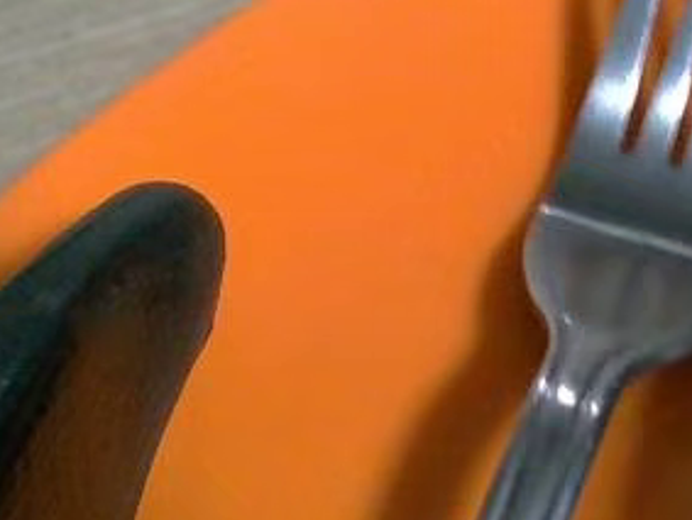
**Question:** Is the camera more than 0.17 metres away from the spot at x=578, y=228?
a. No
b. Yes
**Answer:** a

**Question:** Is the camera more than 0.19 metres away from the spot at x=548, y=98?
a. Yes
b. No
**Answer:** b

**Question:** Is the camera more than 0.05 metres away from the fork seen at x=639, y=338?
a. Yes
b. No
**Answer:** a

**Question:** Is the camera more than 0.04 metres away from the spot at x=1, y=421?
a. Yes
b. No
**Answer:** a

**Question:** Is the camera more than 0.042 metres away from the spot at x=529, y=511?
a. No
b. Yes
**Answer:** b

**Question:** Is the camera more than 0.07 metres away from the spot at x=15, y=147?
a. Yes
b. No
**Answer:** a

